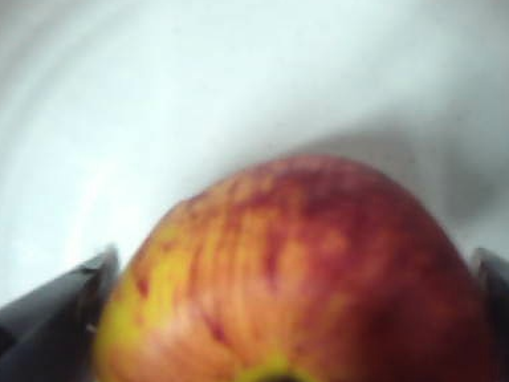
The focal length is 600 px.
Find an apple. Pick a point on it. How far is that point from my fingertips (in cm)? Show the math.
Where the fingertips would meet: at (297, 266), depth ~ 13.4 cm
Apple: at (301, 313), depth ~ 8.0 cm
Ahead = object depth - fingertip depth = 8.0 - 13.4 = -5.4 cm
Right of the fingertips ~ 0.1 cm
Down from the fingertips ~ -0.4 cm
Distance = sqrt(ahead**2 + right**2 + down**2) = sqrt((-5.4)**2 + 0.1**2 + (-0.4)**2) = 5.4 cm
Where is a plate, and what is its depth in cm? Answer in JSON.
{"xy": [62, 35], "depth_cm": 13.6}
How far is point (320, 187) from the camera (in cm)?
9.1
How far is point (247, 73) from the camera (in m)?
0.141
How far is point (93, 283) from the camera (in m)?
0.115
